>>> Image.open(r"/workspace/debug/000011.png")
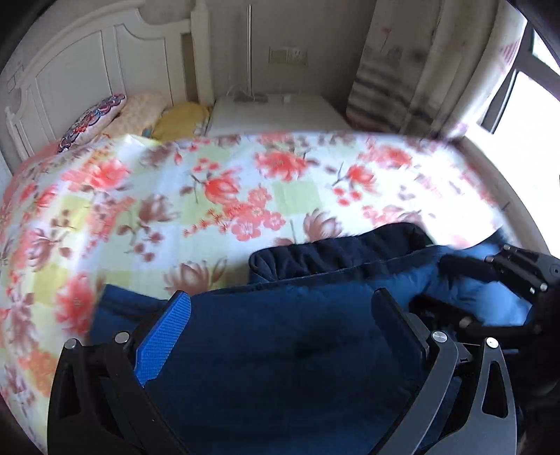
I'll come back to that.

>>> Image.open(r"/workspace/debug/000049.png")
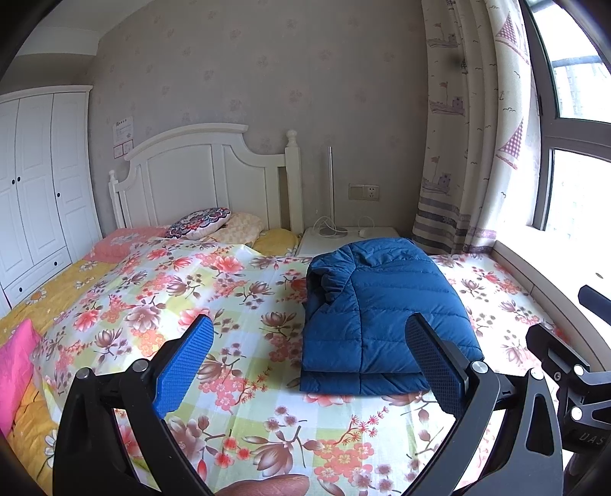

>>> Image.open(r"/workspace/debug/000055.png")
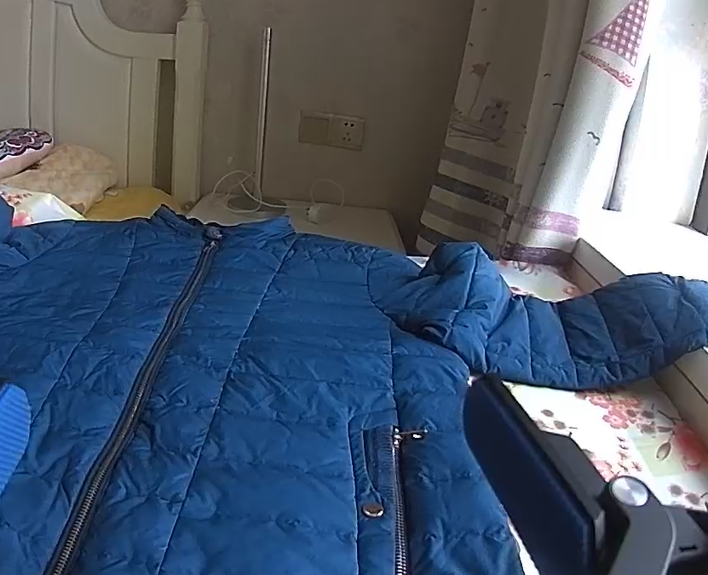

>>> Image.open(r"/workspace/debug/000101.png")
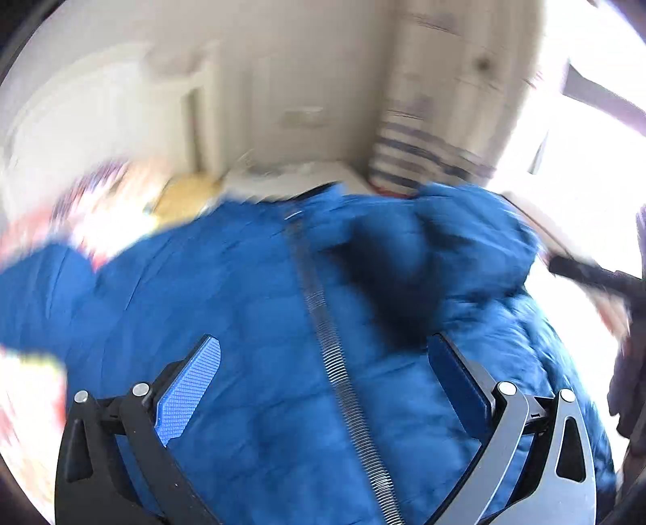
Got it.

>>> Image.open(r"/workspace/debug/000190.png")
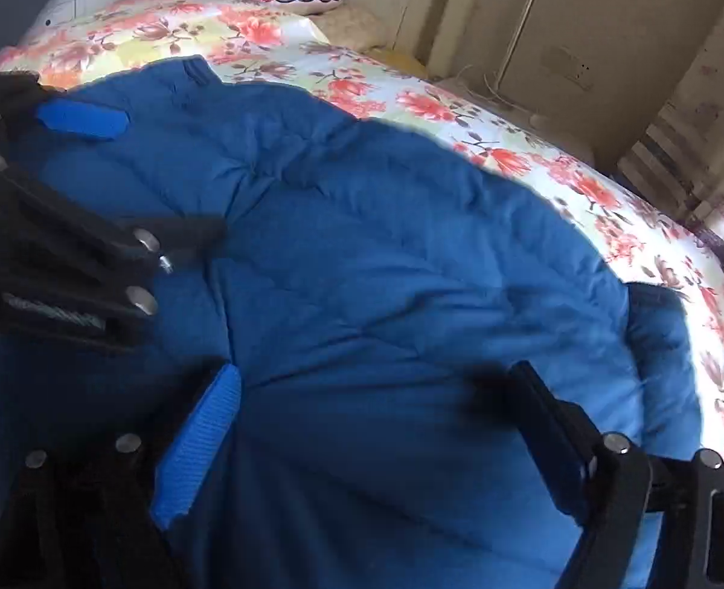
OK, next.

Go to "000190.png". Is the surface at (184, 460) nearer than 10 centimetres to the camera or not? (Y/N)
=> Y
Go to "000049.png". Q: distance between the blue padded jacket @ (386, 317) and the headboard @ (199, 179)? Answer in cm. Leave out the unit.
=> 136.1
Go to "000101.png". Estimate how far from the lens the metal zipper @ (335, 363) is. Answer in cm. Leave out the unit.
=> 19.7
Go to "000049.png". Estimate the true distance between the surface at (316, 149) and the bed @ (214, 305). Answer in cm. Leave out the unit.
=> 101.0
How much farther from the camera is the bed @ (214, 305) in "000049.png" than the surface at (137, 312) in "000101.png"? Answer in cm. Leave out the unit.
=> 26.0
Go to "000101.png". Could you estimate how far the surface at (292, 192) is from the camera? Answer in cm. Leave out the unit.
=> 76.1
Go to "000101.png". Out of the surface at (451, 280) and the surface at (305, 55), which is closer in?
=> surface at (451, 280)
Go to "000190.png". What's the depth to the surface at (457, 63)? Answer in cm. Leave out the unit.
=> 100.2
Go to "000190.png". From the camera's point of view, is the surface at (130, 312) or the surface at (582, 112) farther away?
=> surface at (582, 112)
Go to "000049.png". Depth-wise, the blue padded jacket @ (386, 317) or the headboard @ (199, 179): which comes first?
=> blue padded jacket
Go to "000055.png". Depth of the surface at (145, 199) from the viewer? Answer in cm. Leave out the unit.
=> 124.1
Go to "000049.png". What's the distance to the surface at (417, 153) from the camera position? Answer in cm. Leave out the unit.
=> 112.0
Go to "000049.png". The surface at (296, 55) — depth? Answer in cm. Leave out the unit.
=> 96.4
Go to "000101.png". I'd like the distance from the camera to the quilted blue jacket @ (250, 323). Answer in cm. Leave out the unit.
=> 22.2
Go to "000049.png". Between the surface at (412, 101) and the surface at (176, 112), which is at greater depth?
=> surface at (176, 112)
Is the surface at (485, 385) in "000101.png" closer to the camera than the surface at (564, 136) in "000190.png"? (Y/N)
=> Y
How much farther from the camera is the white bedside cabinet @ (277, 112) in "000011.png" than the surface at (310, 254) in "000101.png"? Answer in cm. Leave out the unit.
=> 44.0
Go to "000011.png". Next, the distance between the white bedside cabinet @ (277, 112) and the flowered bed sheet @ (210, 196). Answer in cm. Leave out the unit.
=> 63.2
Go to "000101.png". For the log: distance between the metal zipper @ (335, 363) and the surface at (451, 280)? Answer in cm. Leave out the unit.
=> 12.3
